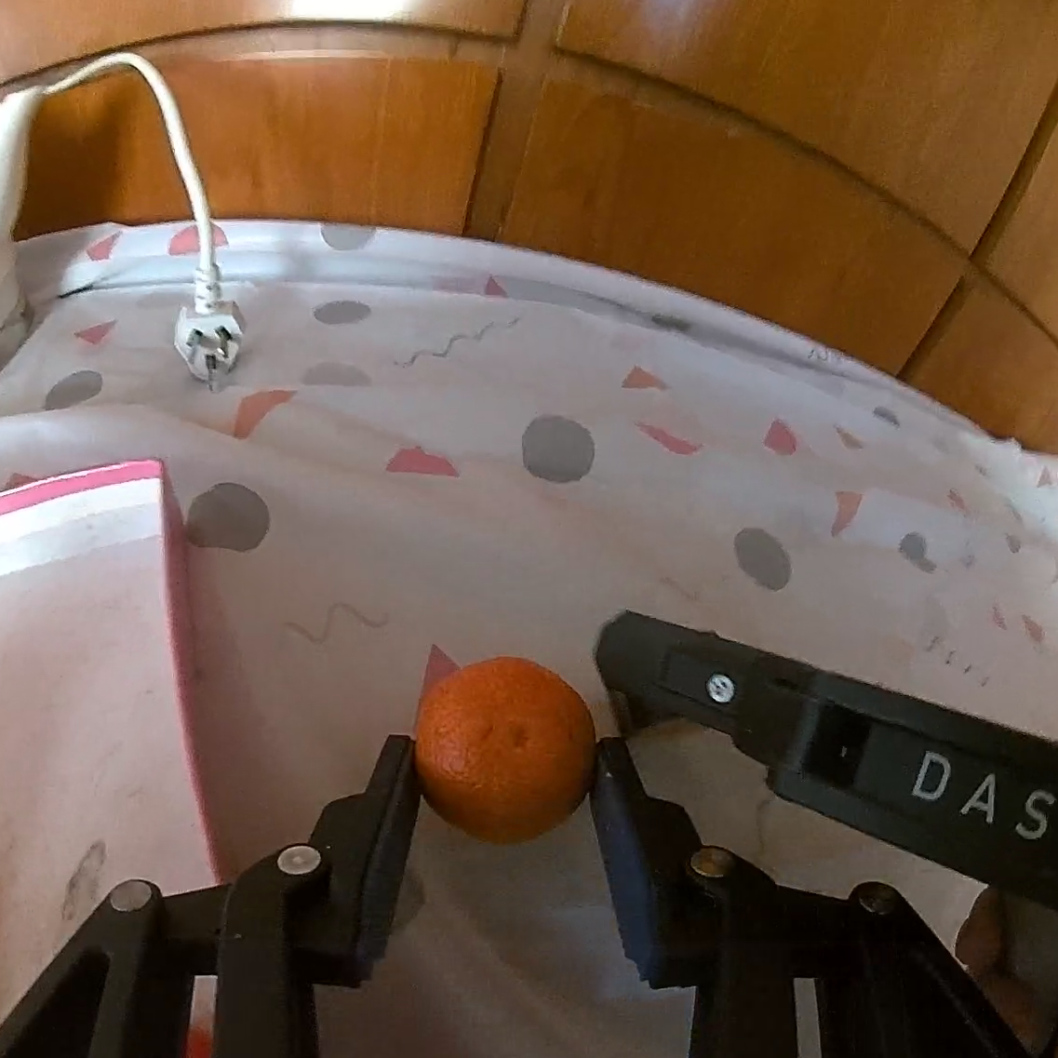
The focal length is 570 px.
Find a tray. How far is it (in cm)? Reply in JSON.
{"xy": [44, 743], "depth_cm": 11.5}
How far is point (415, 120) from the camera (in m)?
0.237
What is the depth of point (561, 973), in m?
0.119
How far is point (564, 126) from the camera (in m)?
0.247
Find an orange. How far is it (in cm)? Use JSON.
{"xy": [504, 751], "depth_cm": 10.4}
